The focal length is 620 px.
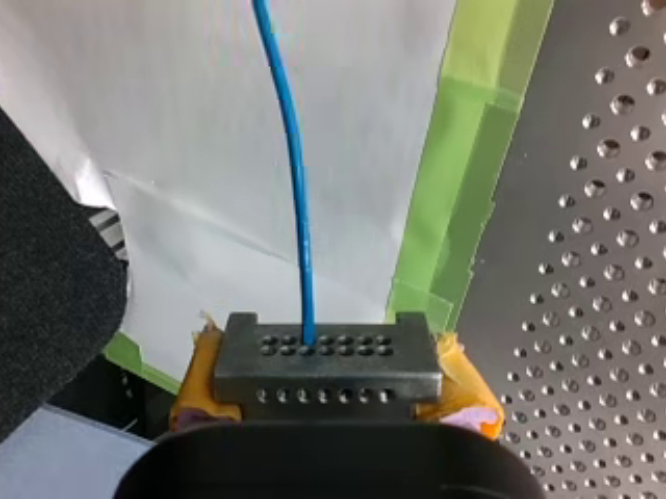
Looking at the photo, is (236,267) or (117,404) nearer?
(236,267)

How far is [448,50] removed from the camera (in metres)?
0.290

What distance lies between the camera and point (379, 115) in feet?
1.077

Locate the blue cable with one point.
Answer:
[292, 156]

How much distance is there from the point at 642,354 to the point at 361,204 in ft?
0.545

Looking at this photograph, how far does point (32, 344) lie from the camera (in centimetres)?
49.0

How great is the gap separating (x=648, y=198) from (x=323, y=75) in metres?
0.169

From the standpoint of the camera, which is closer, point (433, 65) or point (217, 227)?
point (433, 65)

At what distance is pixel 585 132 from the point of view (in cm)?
27.8

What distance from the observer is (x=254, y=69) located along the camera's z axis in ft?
1.188

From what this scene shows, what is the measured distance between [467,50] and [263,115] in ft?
0.451

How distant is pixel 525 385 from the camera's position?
369mm

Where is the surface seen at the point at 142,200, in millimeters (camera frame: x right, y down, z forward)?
(-154, -40, 504)

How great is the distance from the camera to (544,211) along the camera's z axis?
1.005ft

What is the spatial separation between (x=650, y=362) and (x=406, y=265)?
134 mm

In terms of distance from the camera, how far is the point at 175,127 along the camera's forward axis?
1.418 feet

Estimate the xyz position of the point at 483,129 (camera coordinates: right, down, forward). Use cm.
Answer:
(7.1, -5.6, 30.1)

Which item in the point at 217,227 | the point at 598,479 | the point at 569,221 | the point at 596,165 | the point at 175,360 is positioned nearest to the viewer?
the point at 596,165
